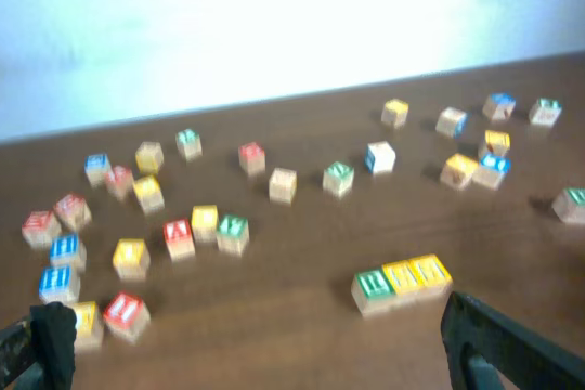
Is the red-lettered cube located at (176, 229) positioned less than 30 inches from the arm's fingertips?
a) No
b) Yes
b

Compute the lateral displacement of the block located at (72, 210) from the center of the fingertips.
a) 9 inches left
b) 9 inches right
a

Moving forward 6.7 inches along where it's aimed, does the hand stay short of the block located at (72, 210)?
a) No
b) Yes
b

